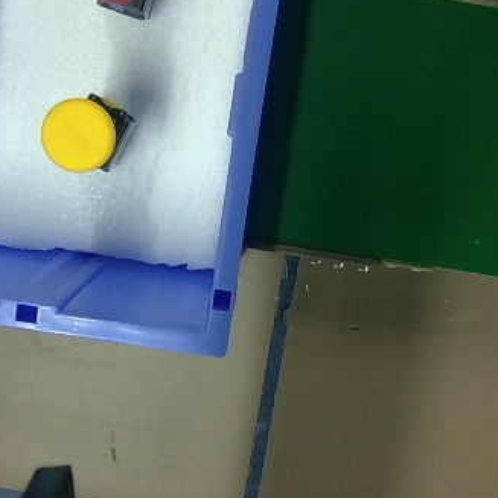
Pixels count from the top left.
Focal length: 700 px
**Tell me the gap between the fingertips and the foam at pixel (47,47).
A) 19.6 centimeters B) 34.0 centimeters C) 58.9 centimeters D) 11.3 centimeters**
B

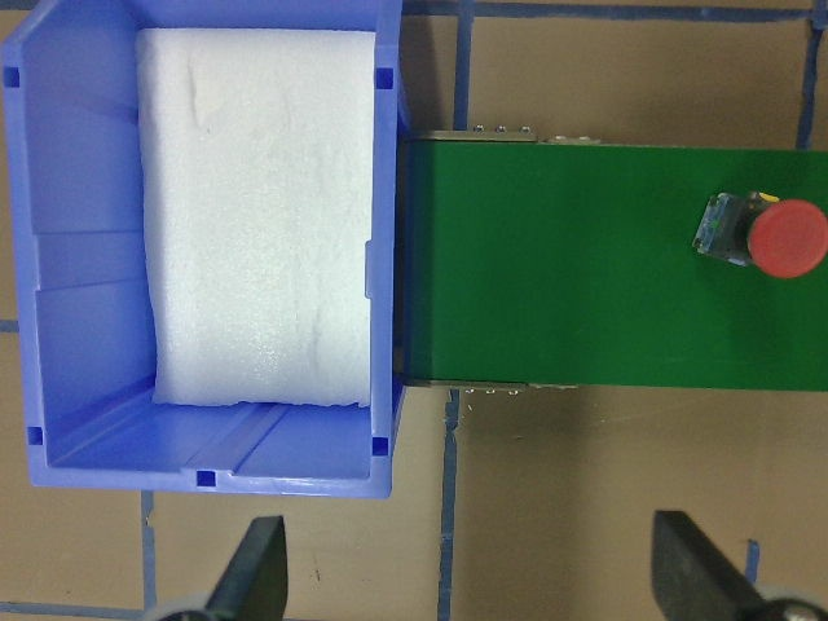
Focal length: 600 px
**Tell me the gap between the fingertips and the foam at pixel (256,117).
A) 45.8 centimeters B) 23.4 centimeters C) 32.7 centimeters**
C

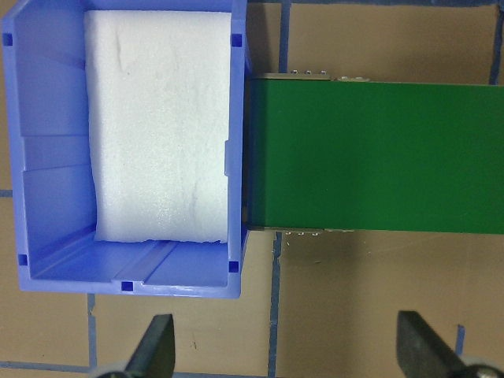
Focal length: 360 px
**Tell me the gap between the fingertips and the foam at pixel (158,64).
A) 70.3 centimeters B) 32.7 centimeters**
B

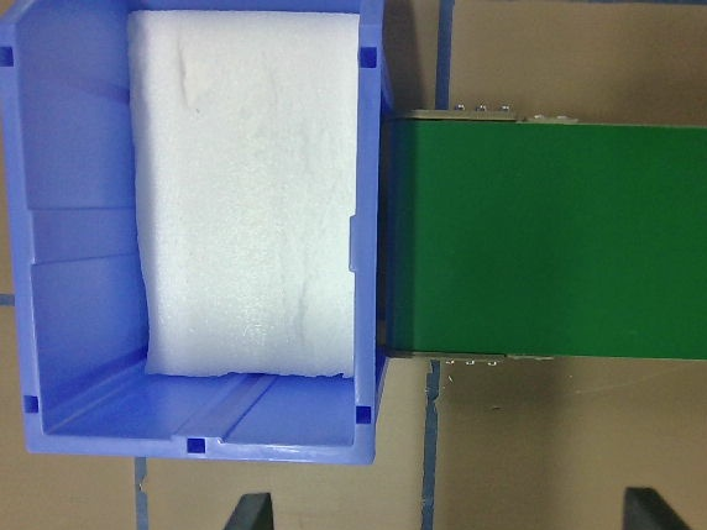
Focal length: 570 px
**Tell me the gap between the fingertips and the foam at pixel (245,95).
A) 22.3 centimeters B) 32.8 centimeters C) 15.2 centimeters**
B

